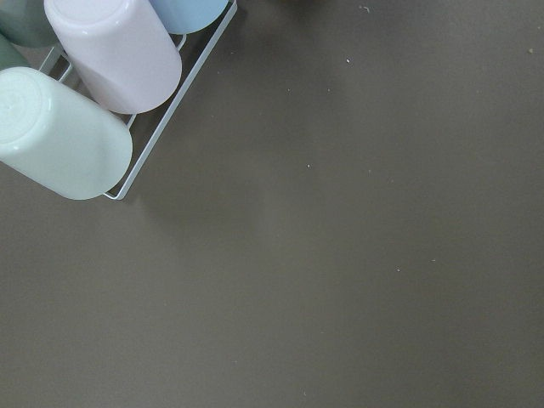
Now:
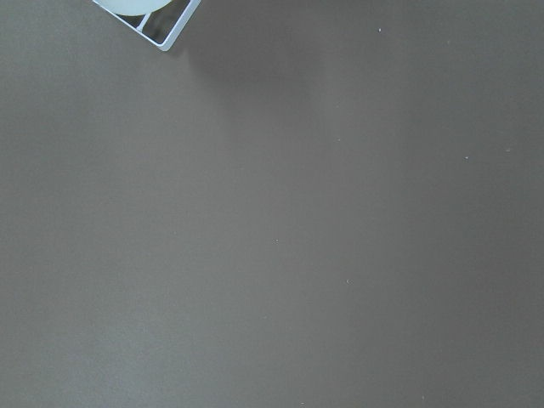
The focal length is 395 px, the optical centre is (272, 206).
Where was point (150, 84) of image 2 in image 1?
[108, 230]
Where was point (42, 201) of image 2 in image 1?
[16, 345]
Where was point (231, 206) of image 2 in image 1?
[192, 333]
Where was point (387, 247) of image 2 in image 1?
[338, 358]
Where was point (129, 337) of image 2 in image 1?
out of view
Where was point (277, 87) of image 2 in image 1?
[224, 223]
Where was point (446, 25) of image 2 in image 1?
[366, 156]
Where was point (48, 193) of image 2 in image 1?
[20, 338]
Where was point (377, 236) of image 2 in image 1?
[329, 348]
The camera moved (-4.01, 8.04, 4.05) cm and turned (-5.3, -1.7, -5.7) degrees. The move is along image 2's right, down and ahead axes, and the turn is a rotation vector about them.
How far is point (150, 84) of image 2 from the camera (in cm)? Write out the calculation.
Match in image 1: (108, 230)
Lens distortion: small
With the camera's turn undone = (108, 230) rotated by (5.3, 1.7, 5.7) degrees = (122, 178)
Parallax in y = 178 - 84 = 94 px
Pixels from centre = 178 - 206 = -28 px
Depth = (focal length * move down - pixels from centre * move ahead) / parallax = (395 * 8.04 - (-28) * 4.05) / 94 = (3175.8 - (-113.4)) / 94 = 3289.2 / 94 = 35.0 cm
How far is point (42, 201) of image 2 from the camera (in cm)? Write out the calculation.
Match in image 1: (16, 345)
Lens distortion: small
With the camera's turn undone = (16, 345) rotated by (5.3, 1.7, 5.7) degrees = (28, 279)
Parallax in y = 279 - 201 = 78 px
Pixels from centre = 279 - 206 = 73 px
Depth = (focal length * move down - pixels from centre * move ahead) / parallax = (395 * 8.04 - 73 * 4.05) / 78 = (3175.8 - 295.65) / 78 = 2880.15 / 78 = 36.9 cm
